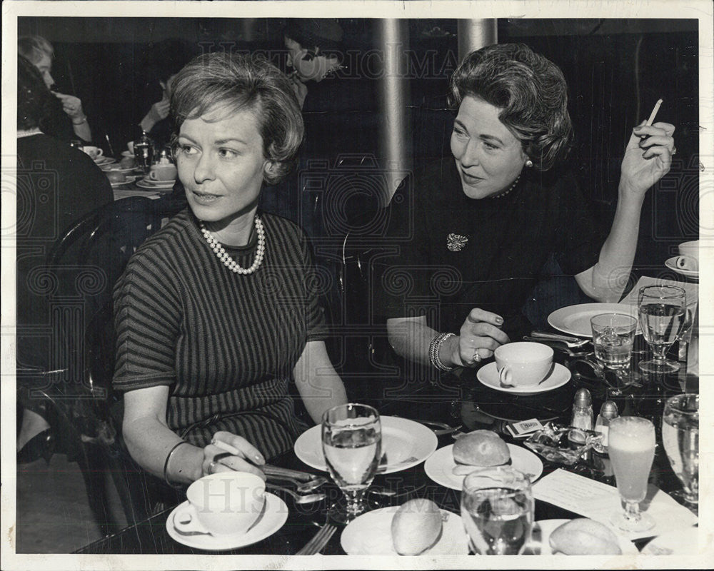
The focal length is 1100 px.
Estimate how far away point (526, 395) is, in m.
1.605
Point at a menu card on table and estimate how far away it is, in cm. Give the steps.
Position in the image: (610, 502)
Opposite edges: (534, 485), (695, 522)
Span in pixels = sqrt((695 - 534)^2 + (522 - 485)^2) = 165 px
Actual span: about 20.6 cm
Depth = focal length * actual span / span in pixels = 1100 * 20.6 / 165 = 137.3 cm
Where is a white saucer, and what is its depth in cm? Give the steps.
Position in the image: (381, 535)
Opposite edges: (343, 534), (465, 537)
Span in pixels = sqrt((465 - 343)^2 + (537 - 534)^2) = 122 px
Actual span: about 14.9 cm
Depth = focal length * actual span / span in pixels = 1100 * 14.9 / 122 = 134.3 cm
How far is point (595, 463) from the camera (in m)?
1.435
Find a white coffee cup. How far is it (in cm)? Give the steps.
Position in the image: (222, 504)
Opposite edges: (173, 521), (265, 489)
Span in pixels = sqrt((265 - 173)^2 + (521 - 489)^2) = 97 px
Actual span: about 11.8 cm
Depth = focal length * actual span / span in pixels = 1100 * 11.8 / 97 = 133.8 cm
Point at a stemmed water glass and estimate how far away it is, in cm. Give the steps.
Position in the image: (350, 454)
Opposite edges: (348, 521), (352, 402)
Span in pixels = sqrt((352 - 348)^2 + (521 - 402)^2) = 119 px
Actual span: about 14.7 cm
Depth = focal length * actual span / span in pixels = 1100 * 14.7 / 119 = 135.9 cm
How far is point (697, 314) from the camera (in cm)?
169.6
